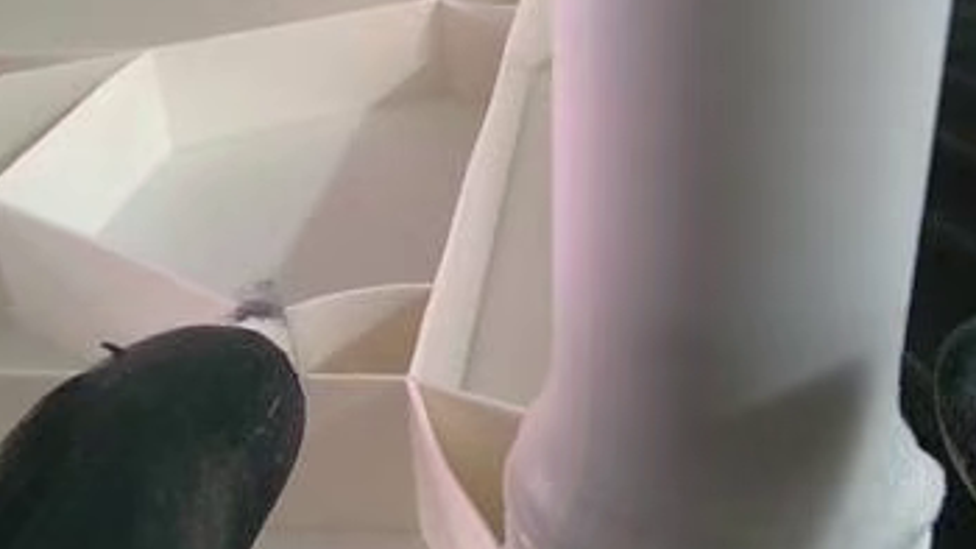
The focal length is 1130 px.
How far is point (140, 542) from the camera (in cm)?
6.9
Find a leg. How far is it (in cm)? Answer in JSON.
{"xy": [757, 93], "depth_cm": 8.4}
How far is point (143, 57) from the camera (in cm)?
33.3
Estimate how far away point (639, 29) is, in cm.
8.3
